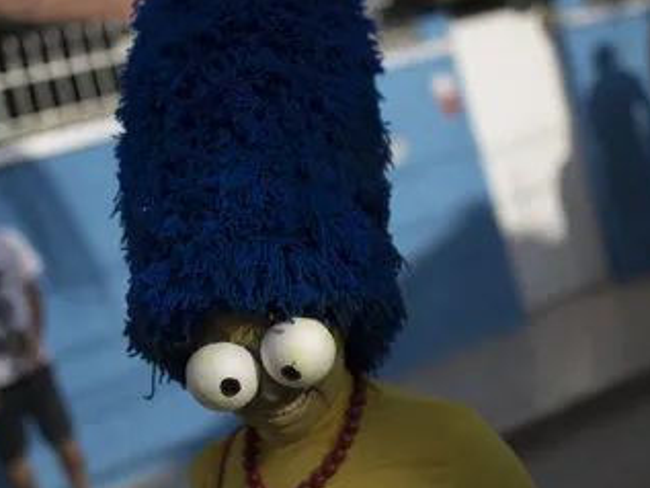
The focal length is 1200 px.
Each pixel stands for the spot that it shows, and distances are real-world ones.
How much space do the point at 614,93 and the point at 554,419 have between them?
12.1 ft

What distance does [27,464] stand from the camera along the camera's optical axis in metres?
5.78

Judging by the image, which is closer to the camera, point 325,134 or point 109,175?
point 325,134

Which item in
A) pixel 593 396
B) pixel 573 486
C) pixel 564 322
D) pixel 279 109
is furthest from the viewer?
pixel 564 322

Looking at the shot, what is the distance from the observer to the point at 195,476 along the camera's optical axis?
2164mm

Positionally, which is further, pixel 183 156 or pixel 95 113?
pixel 95 113

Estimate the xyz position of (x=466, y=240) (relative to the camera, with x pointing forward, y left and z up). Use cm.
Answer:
(813, -95, 2)

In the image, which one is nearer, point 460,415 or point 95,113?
point 460,415

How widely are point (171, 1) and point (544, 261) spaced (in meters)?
7.00

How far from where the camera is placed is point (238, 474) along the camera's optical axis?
2074 millimetres

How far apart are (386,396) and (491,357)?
579 centimetres

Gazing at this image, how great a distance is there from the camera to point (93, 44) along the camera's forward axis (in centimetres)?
721

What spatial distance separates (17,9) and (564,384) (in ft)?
28.0

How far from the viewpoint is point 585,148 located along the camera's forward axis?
352 inches

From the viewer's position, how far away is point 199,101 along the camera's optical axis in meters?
1.89

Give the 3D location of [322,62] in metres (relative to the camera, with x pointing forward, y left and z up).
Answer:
(1.93, 0.00, 0.29)

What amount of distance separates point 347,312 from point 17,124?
5.42 m

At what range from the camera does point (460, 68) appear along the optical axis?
824cm

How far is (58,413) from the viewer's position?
225 inches

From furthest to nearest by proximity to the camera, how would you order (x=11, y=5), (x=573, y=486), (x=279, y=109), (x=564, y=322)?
(x=11, y=5)
(x=564, y=322)
(x=573, y=486)
(x=279, y=109)

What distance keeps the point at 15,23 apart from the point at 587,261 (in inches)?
273

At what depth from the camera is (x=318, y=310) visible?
1.89m

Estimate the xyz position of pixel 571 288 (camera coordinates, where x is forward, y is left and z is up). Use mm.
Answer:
(8939, -1817, -323)
